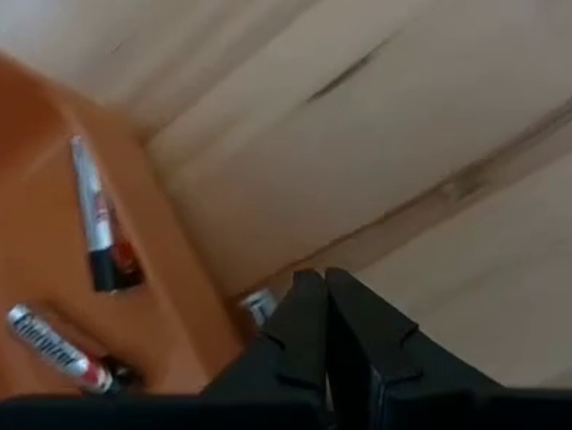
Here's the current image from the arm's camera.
Compute the depth of the surface at (402, 72) in camera coordinates. (in inches)
~4.9 inches

Compute the depth of the surface at (61, 349) in camera coordinates. (in inches)
~6.0 inches

Compute the depth of the surface at (50, 156) in camera coordinates. (in inches)
~6.4 inches

Compute the depth of the surface at (447, 277) in camera coordinates. (in inches)
~4.8 inches

